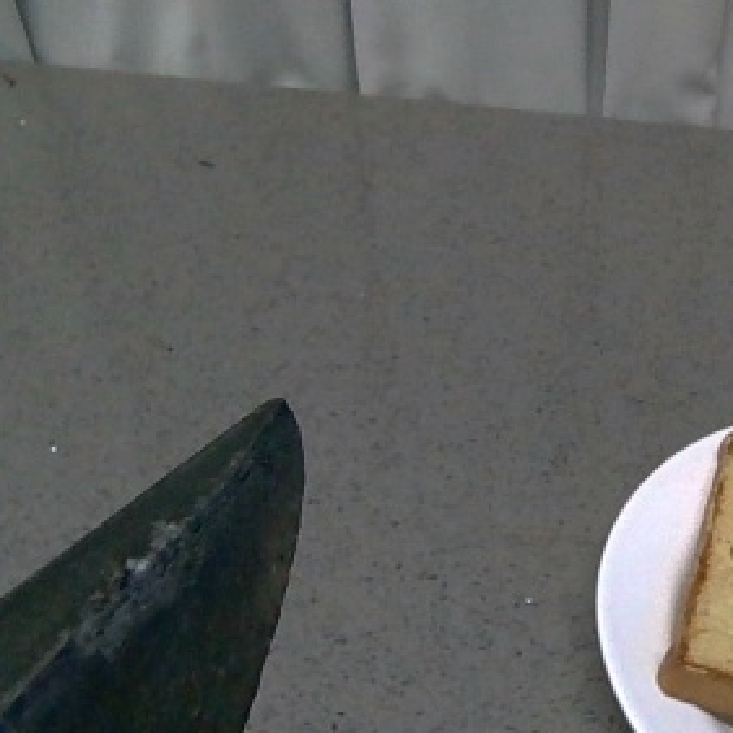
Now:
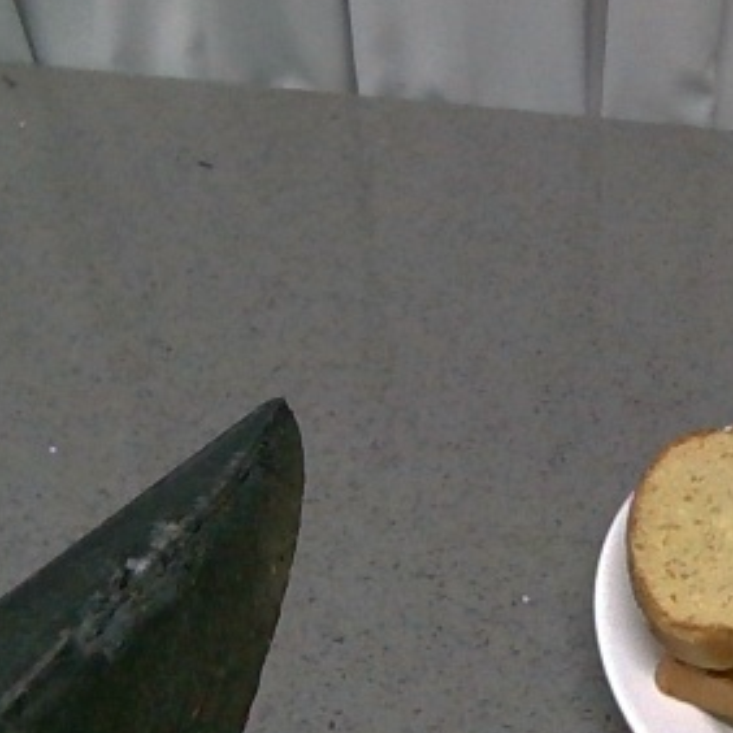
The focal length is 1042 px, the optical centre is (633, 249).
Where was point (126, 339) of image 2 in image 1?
[127, 338]
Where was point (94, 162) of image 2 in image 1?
[95, 161]
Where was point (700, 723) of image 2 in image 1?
[703, 724]
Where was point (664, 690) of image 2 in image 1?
[666, 690]
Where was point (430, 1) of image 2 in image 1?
[431, 0]
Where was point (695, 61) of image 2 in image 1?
[697, 60]
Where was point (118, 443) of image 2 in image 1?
[119, 442]
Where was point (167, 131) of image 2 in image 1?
[168, 130]
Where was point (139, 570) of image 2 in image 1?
on the gripper
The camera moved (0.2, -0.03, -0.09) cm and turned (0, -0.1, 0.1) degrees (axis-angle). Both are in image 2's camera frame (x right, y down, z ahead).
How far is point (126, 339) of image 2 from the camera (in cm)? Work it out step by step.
Same point in image 1: (127, 338)
Lens distortion: small
Without the rotation = (127, 338) rotated by (0, 0.1, -0.1) degrees = (129, 339)
Parallax in x = 129 − 126 = 3 px, too small to triangulate
Depth ≈ 52.9 cm
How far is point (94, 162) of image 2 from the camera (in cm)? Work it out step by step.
Same point in image 1: (95, 161)
Lens distortion: small
Without the rotation = (95, 161) rotated by (0, 0.1, -0.1) degrees = (97, 162)
Parallax in x = 97 − 94 = 3 px, too small to triangulate
Depth ≈ 67.9 cm
